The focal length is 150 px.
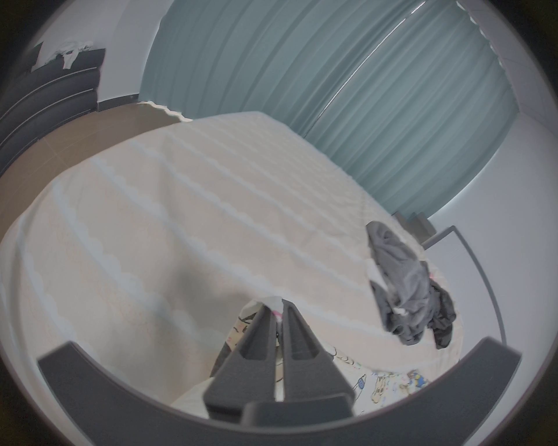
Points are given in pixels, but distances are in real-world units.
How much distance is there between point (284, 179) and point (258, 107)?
1006 mm

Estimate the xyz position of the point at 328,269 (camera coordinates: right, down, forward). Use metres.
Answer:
(0.085, 0.079, 0.242)

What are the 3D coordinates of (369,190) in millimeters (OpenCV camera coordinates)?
(862, -303, 1274)

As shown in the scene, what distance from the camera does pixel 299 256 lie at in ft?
0.736

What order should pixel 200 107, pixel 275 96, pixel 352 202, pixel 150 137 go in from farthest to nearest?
pixel 200 107 → pixel 275 96 → pixel 352 202 → pixel 150 137

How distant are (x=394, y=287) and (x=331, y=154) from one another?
1.118 m

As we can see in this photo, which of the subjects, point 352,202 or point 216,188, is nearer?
point 216,188

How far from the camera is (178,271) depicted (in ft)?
0.402

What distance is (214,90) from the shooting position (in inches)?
35.71

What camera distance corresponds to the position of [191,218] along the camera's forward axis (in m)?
0.165

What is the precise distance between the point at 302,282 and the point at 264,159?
1.019 ft

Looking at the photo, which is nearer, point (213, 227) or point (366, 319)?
point (213, 227)

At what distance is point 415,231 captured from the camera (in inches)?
54.65

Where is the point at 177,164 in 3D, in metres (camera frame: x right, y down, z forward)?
(-0.160, -0.093, 0.202)

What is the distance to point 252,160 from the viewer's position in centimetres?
33.3

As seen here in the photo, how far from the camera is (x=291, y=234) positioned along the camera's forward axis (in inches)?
9.72

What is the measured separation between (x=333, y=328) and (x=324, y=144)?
3.992 feet

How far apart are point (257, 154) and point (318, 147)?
36.34 inches

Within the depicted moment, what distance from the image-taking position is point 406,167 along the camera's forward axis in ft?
3.436

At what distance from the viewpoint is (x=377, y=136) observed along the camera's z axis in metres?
0.942

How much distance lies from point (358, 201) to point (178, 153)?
2.208 ft

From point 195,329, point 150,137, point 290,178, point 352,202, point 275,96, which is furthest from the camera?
point 275,96
